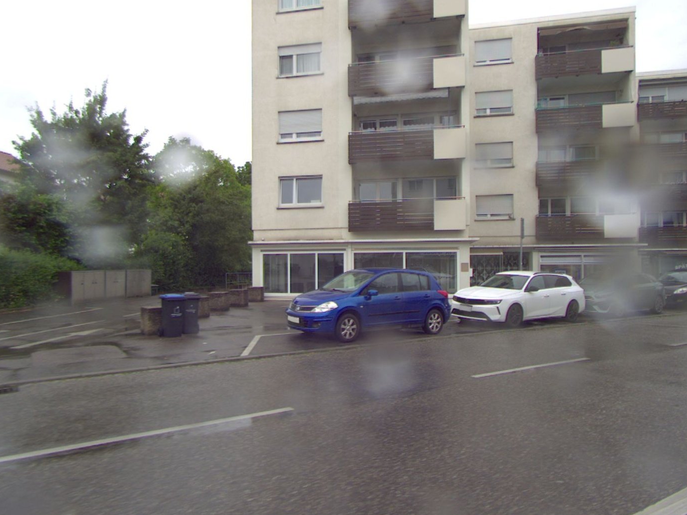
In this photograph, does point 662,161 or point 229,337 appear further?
point 662,161

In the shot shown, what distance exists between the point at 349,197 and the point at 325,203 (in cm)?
111

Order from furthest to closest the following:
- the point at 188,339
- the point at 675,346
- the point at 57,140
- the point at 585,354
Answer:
the point at 57,140
the point at 188,339
the point at 675,346
the point at 585,354

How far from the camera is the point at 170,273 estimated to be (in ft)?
88.3

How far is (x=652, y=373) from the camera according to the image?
7184 millimetres

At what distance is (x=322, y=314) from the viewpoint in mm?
10166

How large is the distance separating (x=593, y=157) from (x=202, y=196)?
22719mm

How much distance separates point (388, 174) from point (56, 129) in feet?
48.8

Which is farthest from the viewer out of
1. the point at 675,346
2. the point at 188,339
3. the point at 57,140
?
the point at 57,140

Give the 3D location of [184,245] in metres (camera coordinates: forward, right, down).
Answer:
(29.46, -9.77, -0.71)

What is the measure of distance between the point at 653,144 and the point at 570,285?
94.0 ft

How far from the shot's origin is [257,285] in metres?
20.7

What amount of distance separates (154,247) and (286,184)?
776 centimetres

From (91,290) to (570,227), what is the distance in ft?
77.6

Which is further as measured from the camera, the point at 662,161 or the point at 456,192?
the point at 662,161

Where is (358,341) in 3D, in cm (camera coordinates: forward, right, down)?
(1017, 29, 167)

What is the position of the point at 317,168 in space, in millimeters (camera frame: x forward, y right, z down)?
(21075, -1159, -3682)

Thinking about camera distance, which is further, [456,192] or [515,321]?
[456,192]

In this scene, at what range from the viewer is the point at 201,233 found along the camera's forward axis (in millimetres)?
31640

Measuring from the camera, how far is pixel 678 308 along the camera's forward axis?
739 inches

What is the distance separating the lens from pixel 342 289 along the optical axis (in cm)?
1063

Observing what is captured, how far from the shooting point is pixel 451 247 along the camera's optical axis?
801 inches

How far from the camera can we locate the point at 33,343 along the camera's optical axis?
16.5m
